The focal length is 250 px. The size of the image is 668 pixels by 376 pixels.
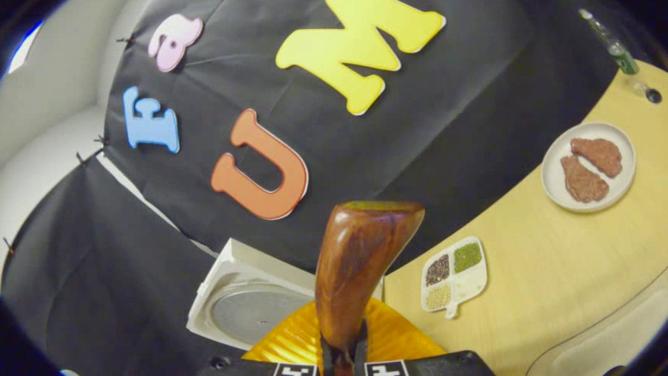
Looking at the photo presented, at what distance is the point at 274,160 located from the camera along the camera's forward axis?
0.621 metres

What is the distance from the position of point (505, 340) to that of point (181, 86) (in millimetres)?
1002

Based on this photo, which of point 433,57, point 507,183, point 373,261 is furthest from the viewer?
point 507,183

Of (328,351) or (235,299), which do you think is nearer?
(328,351)

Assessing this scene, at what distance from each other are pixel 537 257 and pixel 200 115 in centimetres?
87.4

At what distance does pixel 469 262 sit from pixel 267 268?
1.363 feet

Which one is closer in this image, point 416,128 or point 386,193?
point 416,128

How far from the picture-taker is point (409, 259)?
2.164 feet

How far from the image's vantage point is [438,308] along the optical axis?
40.8 centimetres

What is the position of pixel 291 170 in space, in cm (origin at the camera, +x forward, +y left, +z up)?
(62.4, 11.0, 5.0)

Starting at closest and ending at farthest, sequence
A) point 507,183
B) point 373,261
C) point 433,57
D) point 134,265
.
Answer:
point 373,261 → point 433,57 → point 507,183 → point 134,265

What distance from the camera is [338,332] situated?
0.083 metres

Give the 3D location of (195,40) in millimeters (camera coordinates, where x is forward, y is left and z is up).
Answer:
(500, 399, 489)

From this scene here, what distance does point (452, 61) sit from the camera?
1.372 feet

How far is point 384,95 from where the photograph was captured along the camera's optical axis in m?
0.496

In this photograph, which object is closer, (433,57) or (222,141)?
(433,57)

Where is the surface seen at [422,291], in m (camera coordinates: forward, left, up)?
(0.488, -0.202, -0.263)

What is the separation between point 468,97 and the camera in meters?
0.444

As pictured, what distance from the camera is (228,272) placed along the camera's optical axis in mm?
197

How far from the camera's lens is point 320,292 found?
0.083 m

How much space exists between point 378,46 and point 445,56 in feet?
0.478

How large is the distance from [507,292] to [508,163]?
0.343 m

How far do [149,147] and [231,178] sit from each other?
401 millimetres
